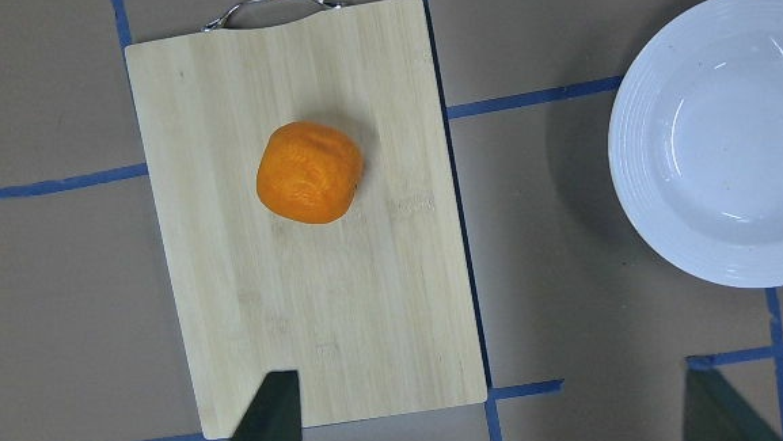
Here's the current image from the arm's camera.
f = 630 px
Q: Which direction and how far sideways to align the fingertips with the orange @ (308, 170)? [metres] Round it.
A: left: 0.10 m
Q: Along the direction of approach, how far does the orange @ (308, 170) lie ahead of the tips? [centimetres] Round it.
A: 29 cm
